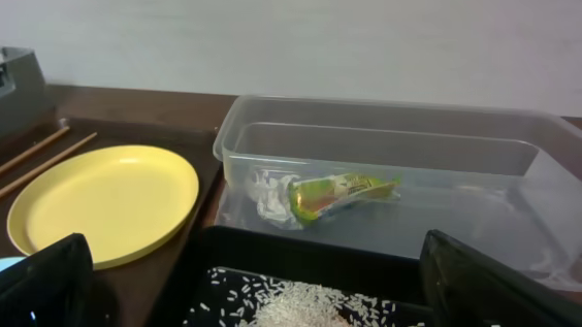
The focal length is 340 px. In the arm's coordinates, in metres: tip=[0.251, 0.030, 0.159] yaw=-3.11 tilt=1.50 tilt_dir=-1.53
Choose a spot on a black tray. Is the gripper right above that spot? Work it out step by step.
Black tray: pixel (248, 254)
Where the gripper would land: below the picture
Gap right in the picture ~ -0.006 m
Gap up in the picture ~ 0.132 m
Picture right, in the arm's axes = (cos(yaw), sin(yaw)) = (cos(-3.11), sin(-3.11)) = (-1.000, -0.032)
Picture up, in the arm's axes = (-sin(yaw), cos(yaw)) = (0.032, -1.000)
Move = gap right * picture right + gap up * picture up = -0.006 * (-1.000, -0.032) + 0.132 * (0.032, -1.000) = (0.010, -0.132) m
Goal = tip + move = (0.251, 0.030) + (0.010, -0.132) = (0.261, -0.102) m
Distance to move = sqrt(0.010**2 + (-0.132)**2) = 0.132 m
Lined up (within 0.02 m)? 0.132 >= 0.02, so no
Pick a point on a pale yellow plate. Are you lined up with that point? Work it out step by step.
Pale yellow plate: pixel (115, 196)
Where the gripper would land: below the picture
Gap right in the picture ~ -0.153 m
Gap up in the picture ~ 0.224 m
Picture right, in the arm's axes = (cos(yaw), sin(yaw)) = (cos(-3.11), sin(-3.11)) = (-1.000, -0.032)
Picture up, in the arm's axes = (-sin(yaw), cos(yaw)) = (0.032, -1.000)
Move = gap right * picture right + gap up * picture up = -0.153 * (-1.000, -0.032) + 0.224 * (0.032, -1.000) = (0.160, -0.219) m
Goal = tip + move = (0.251, 0.030) + (0.160, -0.219) = (0.411, -0.189) m
Distance to move = sqrt(0.160**2 + (-0.219)**2) = 0.271 m
Lined up (within 0.02 m)? 0.271 >= 0.02, so no
